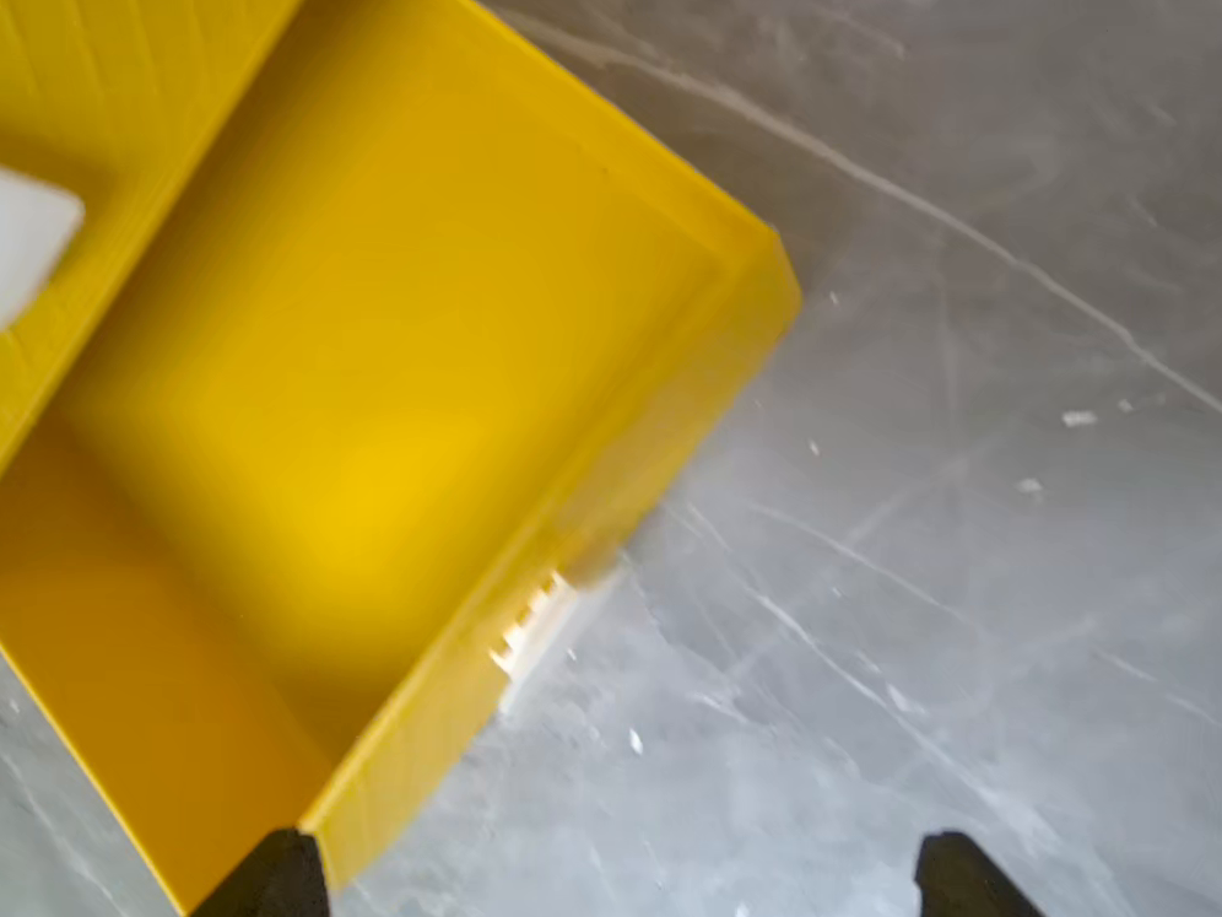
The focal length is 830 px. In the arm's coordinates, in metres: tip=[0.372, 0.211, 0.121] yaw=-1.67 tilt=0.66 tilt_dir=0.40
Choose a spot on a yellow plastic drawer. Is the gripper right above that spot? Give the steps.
Yellow plastic drawer: pixel (449, 309)
Going straight down, the gripper lands at: (769, 678)
Error right in the image ≈ -0.088 m
Error up in the image ≈ 0.090 m
Image right, in the arm's axes = (cos(yaw), sin(yaw)) = (cos(-1.67), sin(-1.67)) = (-0.099, -0.995)
Image up, in the arm's axes = (-sin(yaw), cos(yaw)) = (0.995, -0.099)
Move = error right · image right + error up · image up = -0.088 · (-0.099, -0.995) + 0.090 · (0.995, -0.099) = (0.098, 0.079) m
Target = tip + move = (0.372, 0.211) + (0.098, 0.079) = (0.470, 0.290) m
Length of the move = √(0.098² + 0.079²) = 0.126 m
Lined up (within 0.02 m)? 0.126 ≥ 0.02, so no
